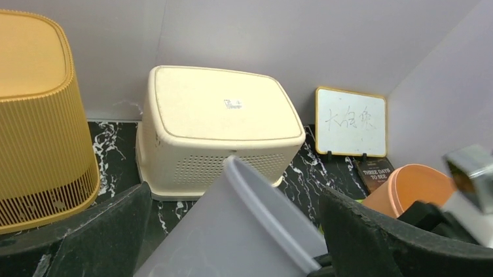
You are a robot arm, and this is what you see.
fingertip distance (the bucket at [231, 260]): 13.5cm.
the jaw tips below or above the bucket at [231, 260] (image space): Above.
